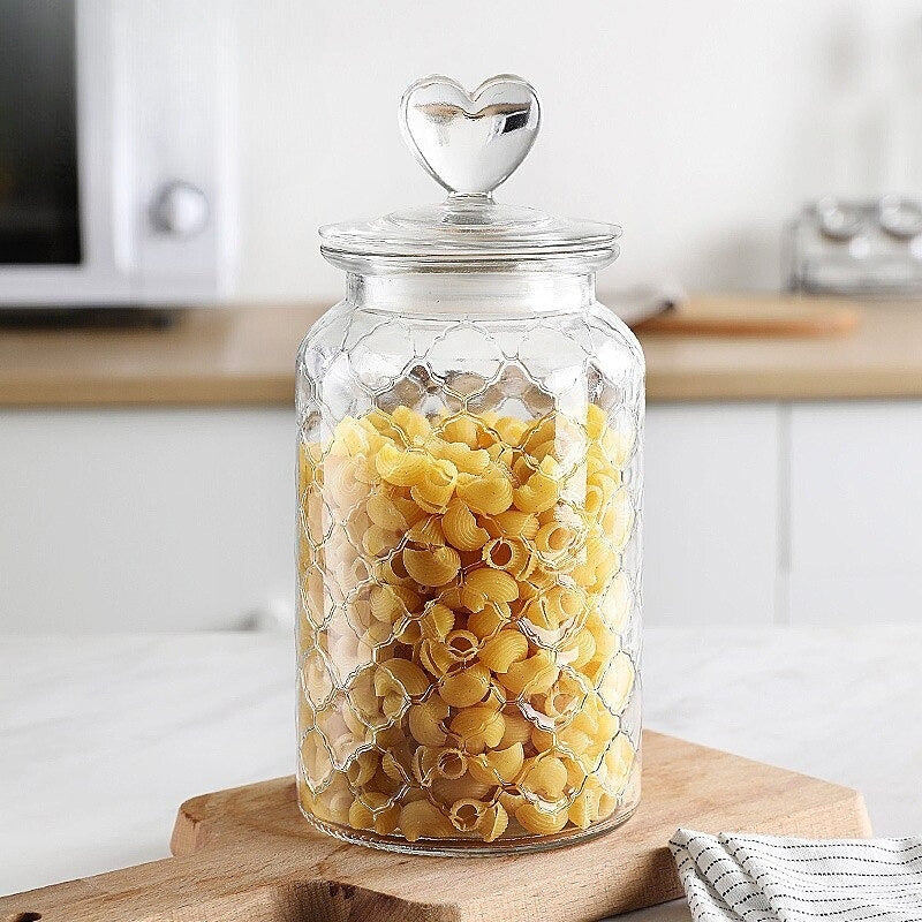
Prompt: So which is larger, the dried pasta shell near (431, 565) or else the jar base near (468, 845)?
Response: The jar base.

Prompt: longest dimension the glass lid near (470, 184)
Answer in cm. Roughly is fine.
Response: About 10 cm.

Prompt: Which one is more in the foreground, the jar base near (468, 845) or the wooden cutting board near (755, 316)?
Response: The jar base.

